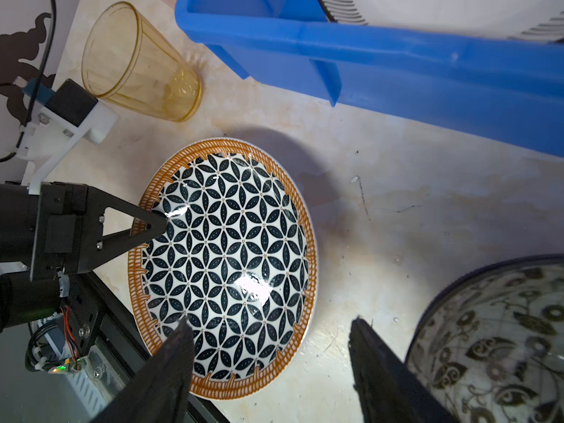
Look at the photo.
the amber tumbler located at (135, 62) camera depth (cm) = 20.6
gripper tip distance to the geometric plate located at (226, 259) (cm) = 15.3
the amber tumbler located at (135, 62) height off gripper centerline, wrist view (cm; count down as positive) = -8.7
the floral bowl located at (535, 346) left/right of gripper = right
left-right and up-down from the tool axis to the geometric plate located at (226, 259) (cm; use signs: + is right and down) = [-4.1, 7.5]
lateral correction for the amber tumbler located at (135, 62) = left
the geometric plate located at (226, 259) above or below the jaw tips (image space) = above
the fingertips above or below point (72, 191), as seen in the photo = below
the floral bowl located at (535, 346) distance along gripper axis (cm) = 0.8
